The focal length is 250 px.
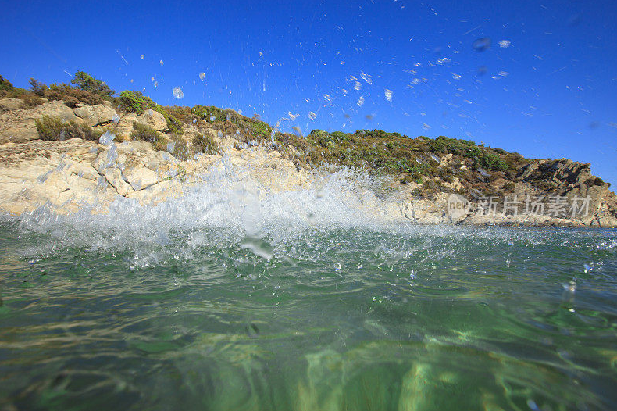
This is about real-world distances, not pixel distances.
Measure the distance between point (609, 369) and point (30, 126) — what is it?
737 inches

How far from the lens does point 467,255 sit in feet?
18.5

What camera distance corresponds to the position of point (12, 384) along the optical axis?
1359 millimetres

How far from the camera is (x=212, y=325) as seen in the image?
2.20 metres

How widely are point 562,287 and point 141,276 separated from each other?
567 centimetres

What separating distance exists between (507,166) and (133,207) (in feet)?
104

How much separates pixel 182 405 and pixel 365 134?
107 ft

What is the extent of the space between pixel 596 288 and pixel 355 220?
1000cm

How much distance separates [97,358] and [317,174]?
17805 millimetres

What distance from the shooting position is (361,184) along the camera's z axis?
789 inches

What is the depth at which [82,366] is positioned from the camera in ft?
5.22

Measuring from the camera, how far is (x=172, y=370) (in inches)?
64.4

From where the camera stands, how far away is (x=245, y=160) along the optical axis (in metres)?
17.5

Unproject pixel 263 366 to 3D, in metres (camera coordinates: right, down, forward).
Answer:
(-0.31, 1.10, 1.75)

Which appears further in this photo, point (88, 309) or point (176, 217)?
point (176, 217)

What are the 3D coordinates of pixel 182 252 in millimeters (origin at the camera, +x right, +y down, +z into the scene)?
(-2306, 864, 4659)

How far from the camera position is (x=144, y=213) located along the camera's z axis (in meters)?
10.6

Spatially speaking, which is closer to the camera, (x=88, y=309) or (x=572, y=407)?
(x=572, y=407)

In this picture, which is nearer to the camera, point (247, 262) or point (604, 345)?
point (604, 345)

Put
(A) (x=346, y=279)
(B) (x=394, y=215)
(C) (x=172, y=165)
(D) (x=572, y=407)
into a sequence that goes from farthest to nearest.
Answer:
(B) (x=394, y=215) → (C) (x=172, y=165) → (A) (x=346, y=279) → (D) (x=572, y=407)

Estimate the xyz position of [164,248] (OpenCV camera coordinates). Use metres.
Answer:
(-2.76, 0.82, 4.88)

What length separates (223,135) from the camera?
58.4ft

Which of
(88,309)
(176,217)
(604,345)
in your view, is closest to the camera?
(604,345)
